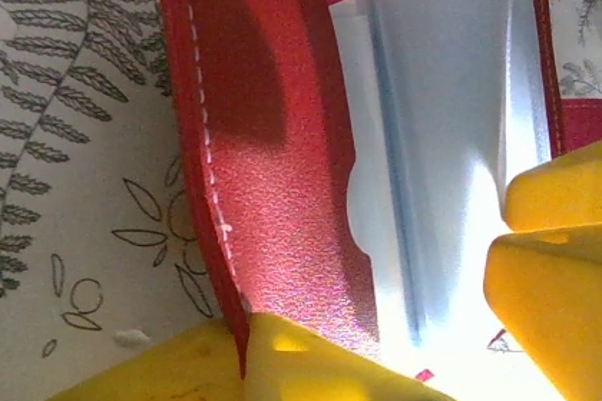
Query: Compute the x-y correction (end-effector frame, no approach) needed to point the gripper at the red card holder at (265, 135).
Result: 0.2 inches to the right / 1.0 inches up.
Query: what's the forward distance to the red card holder at (265, 135) from the fingertips along the approach axis
Result: 1.2 inches.
